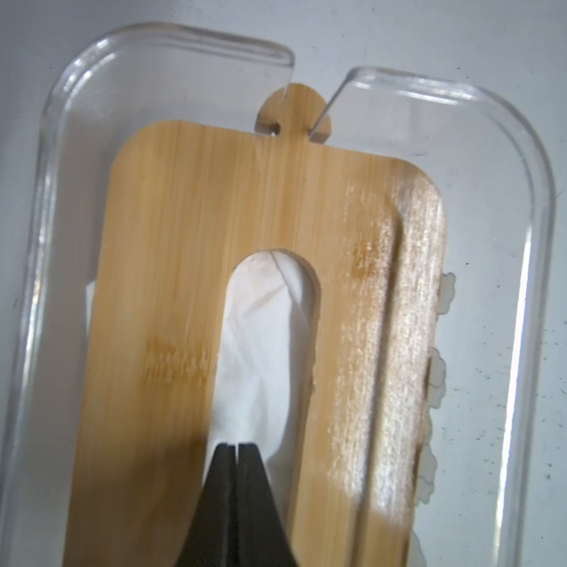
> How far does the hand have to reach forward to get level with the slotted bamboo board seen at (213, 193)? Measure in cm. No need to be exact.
4
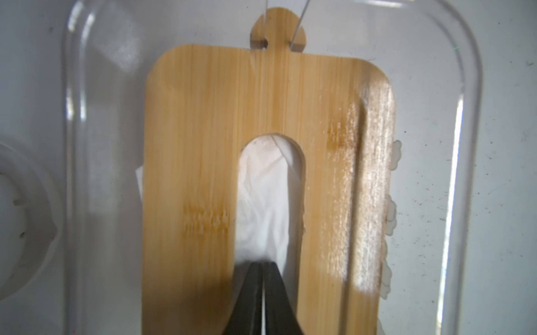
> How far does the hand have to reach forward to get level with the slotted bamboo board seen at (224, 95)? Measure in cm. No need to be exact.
3
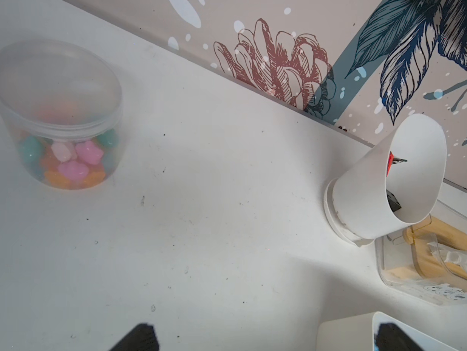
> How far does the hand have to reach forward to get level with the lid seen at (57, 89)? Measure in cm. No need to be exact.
15
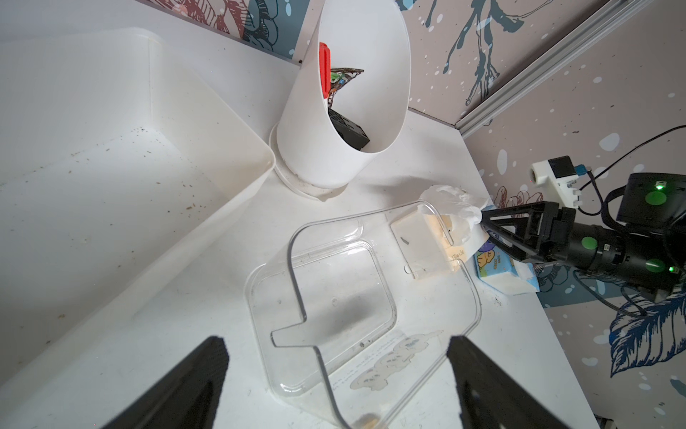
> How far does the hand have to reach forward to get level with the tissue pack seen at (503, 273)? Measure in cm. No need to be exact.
26
